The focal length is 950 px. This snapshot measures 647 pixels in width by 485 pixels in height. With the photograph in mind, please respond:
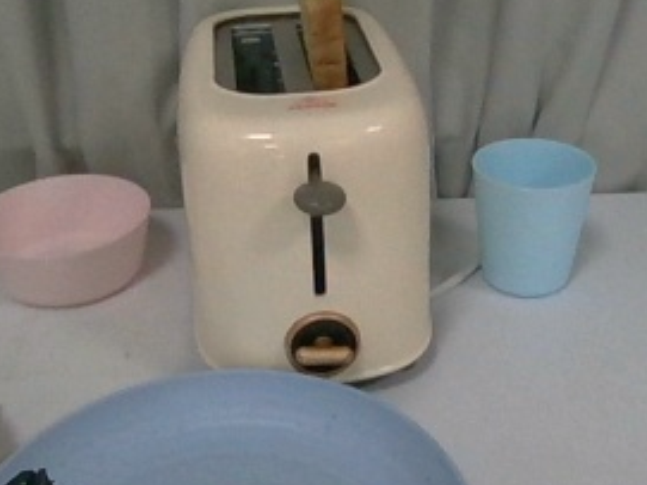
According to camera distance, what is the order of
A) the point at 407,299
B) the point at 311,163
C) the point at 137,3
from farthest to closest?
the point at 137,3, the point at 407,299, the point at 311,163

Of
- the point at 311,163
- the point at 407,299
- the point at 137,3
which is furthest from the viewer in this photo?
the point at 137,3

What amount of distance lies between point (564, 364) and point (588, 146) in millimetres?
225

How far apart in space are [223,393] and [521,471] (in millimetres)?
159

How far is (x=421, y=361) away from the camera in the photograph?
1.842ft

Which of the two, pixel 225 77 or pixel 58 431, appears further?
pixel 225 77

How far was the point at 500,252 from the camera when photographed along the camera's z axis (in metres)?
0.607

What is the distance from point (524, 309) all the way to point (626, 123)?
190 mm

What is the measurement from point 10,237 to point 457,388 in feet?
1.078

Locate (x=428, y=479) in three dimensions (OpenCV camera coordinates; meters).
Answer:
(0.050, 0.112, 0.448)

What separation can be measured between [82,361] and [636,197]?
0.440 m

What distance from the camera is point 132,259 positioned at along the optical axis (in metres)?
0.630

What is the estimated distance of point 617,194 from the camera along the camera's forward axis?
0.749 m

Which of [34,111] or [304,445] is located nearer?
[304,445]

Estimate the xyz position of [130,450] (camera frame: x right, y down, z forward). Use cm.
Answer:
(-9.8, 10.6, 48.1)

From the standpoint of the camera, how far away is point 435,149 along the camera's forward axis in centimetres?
70.8

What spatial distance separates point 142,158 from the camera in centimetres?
69.5

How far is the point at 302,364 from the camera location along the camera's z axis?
0.501 meters

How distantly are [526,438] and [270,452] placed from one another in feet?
0.441

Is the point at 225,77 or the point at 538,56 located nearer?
the point at 225,77

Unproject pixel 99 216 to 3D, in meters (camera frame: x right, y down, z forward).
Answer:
(-0.161, -0.019, 0.684)

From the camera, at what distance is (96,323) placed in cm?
60.1

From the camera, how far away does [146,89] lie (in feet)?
2.173
